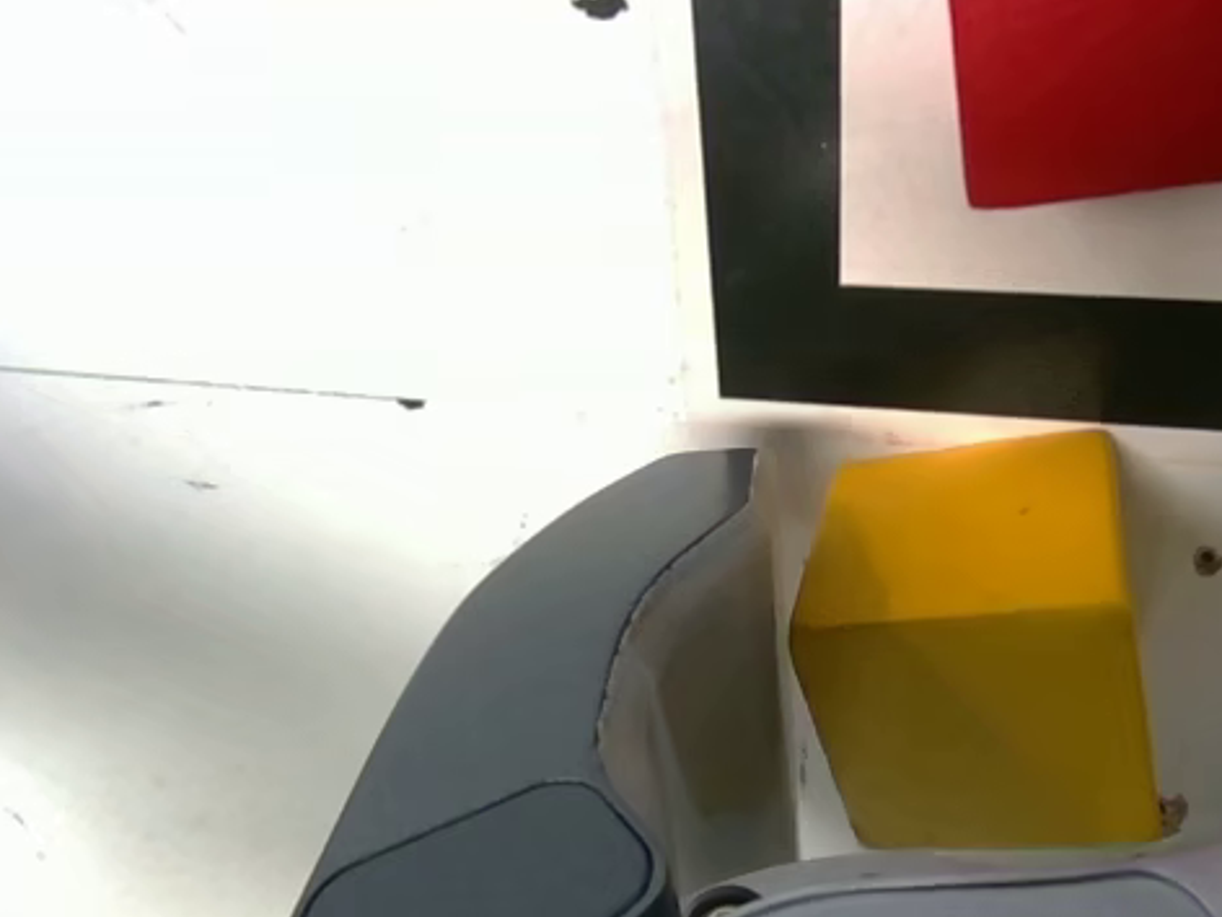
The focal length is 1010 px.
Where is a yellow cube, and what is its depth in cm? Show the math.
Position in the image: (966, 667)
Opposite edges: (799, 673), (1136, 633)
Span in the image = √((1136 - 799)² + (673 - 633)²) = 339 px
Actual span ≈ 3.8 cm
Depth = focal length × actual span / span in the image = 1010 × 3.8 / 339 = 11.3 cm
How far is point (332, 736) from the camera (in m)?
0.221
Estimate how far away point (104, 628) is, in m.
0.217
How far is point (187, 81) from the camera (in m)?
0.141
